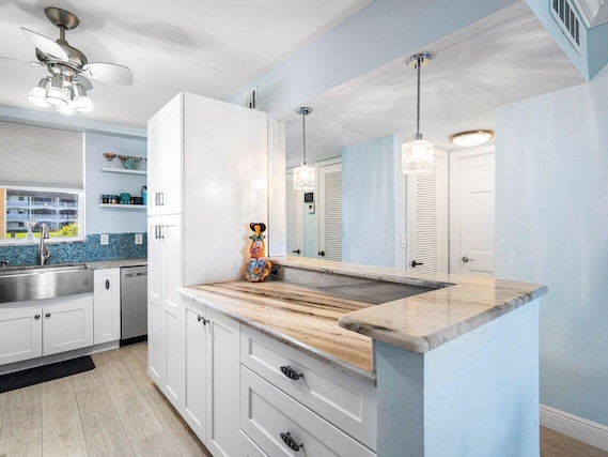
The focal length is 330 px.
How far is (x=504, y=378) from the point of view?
106 cm

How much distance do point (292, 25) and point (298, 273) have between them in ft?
5.10

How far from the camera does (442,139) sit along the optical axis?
325cm

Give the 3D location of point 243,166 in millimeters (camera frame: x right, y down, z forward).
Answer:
(-438, -450, 2380)

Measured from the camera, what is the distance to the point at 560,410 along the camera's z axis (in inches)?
78.1

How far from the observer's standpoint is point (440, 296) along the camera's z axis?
3.71 ft

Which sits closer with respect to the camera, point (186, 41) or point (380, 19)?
point (380, 19)

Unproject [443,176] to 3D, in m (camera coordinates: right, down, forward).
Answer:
(1.62, -0.60, 3.69)

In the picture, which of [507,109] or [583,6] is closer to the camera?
[583,6]

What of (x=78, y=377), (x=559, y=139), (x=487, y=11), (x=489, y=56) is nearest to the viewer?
(x=487, y=11)

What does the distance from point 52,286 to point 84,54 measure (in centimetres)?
205

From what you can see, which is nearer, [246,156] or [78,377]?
[246,156]

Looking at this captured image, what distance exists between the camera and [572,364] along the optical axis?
193 cm

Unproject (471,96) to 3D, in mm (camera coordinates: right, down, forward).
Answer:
(1139, -891, 2160)

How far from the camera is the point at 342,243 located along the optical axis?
394 cm

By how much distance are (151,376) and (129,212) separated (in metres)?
2.26

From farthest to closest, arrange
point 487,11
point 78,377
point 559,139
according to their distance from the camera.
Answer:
1. point 78,377
2. point 559,139
3. point 487,11

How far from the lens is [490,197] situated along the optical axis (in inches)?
130

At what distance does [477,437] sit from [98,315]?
3556 millimetres

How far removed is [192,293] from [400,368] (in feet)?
4.76

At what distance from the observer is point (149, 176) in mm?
2668

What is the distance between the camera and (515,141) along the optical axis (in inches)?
86.8

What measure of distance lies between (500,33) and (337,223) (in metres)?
2.91
